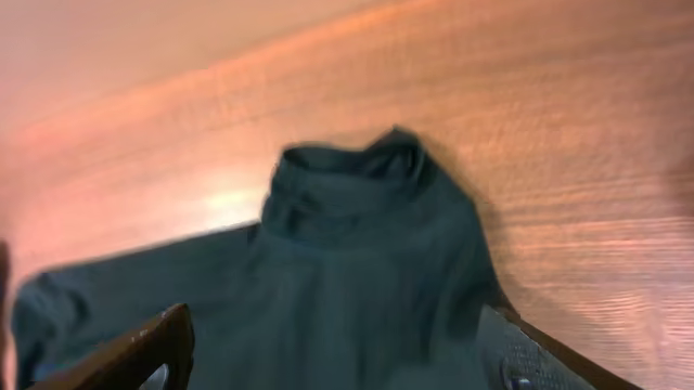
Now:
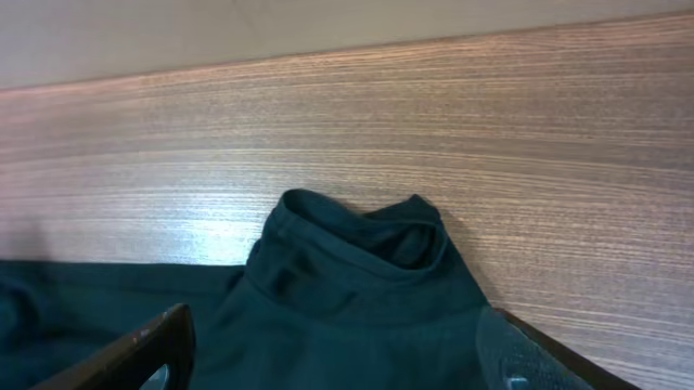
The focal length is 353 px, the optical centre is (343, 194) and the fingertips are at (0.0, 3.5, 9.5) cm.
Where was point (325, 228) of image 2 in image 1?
[323, 170]
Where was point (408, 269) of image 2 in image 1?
[397, 187]
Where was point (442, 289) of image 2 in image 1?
[429, 198]
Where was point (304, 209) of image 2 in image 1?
[303, 160]
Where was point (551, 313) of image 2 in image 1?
[528, 197]
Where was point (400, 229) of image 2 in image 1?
[386, 156]
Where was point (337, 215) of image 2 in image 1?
[331, 157]
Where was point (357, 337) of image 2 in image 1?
[364, 254]
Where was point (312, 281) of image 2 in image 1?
[319, 216]
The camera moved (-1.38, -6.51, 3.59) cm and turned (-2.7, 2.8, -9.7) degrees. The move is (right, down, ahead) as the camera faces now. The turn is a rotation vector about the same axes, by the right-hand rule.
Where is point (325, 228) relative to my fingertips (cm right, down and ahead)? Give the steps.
Match in image 1: (323, 170)
Lens distortion: small
Corrected for the turn = (323, 170) rotated by (2.7, -2.8, 9.7) degrees = (311, 149)
Shift in y = 149 − 228 = -79 px
Pixels from centre = 149 − 194 = -45 px
Depth = (focal length × move down − pixels from centre × move ahead) ÷ shift = (353 × (-6.51) − (-45) × 3.59) ÷ (-79) = (-2298.03 − (-161.55)) ÷ (-79) = -2136.48 ÷ (-79) = 27.0 cm
Right of the camera = (x − centre x) × depth ÷ focal length = (325 − 343) × 27.0 ÷ 353 = -1.4 cm
Down from the camera = (y − centre y) × depth ÷ focal length = (228 − 194) × 27.0 ÷ 353 = 2.6 cm
From the fingertips = (right, down, depth) − fingertips = (-1.4, 2.6, 27.0) − (0.0, 3.5, 9.5) = (-1.4, -0.9, 17.5) cm
Is that point where the fingertips would close? no
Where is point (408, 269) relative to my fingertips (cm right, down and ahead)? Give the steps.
Match in image 1: (397, 187)
Lens distortion: small
Corrected for the turn = (397, 187) rotated by (2.7, -2.8, 9.7) degrees = (381, 178)
Shift in y = 178 − 269 = -91 px
Pixels from centre = 178 − 194 = -16 px
Depth = (focal length × move down − pixels from centre × move ahead) ÷ shift = (353 × (-6.51) − (-16) × 3.59) ÷ (-91) = (-2298.03 − (-57.44)) ÷ (-91) = -2240.59 ÷ (-91) = 24.6 cm
Right of the camera = (x − centre x) × depth ÷ focal length = (408 − 343) × 24.6 ÷ 353 = 4.5 cm
Down from the camera = (y − centre y) × depth ÷ focal length = (269 − 194) × 24.6 ÷ 353 = 5.2 cm
From the fingertips = (right, down, depth) − fingertips = (4.5, 5.2, 24.6) − (0.0, 3.5, 9.5) = (4.5, 1.7, 15.1) cm
Is that point where the fingertips would close? no
